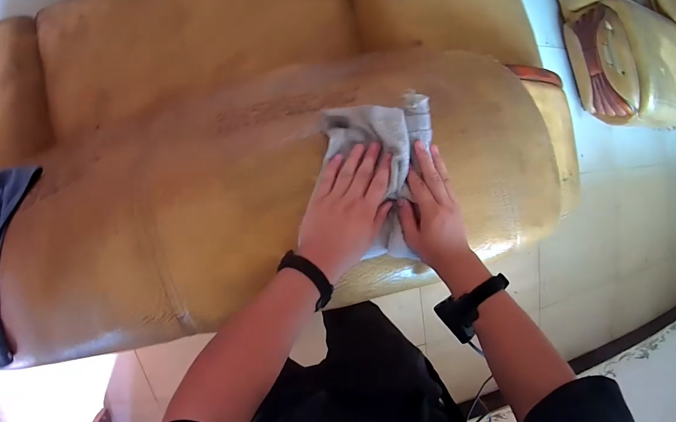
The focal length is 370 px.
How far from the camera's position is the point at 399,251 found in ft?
1.634

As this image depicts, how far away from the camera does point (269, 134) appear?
505 mm

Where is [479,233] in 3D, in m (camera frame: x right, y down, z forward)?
(0.223, 0.028, 0.550)

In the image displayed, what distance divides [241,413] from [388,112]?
40.4cm

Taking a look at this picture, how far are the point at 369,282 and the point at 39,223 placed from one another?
21.56 inches

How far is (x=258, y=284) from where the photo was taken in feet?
1.655

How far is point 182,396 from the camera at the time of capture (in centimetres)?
28.8

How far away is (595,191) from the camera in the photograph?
5.200ft

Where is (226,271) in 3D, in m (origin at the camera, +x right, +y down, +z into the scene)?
(-0.154, 0.082, 0.489)

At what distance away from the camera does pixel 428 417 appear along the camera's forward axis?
0.431 m

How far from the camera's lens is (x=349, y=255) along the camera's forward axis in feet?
1.484

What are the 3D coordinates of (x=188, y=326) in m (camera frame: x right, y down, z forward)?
(-0.230, 0.172, 0.512)

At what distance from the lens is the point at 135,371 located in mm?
1340

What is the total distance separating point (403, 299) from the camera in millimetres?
1328

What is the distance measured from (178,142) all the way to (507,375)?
1.850 feet
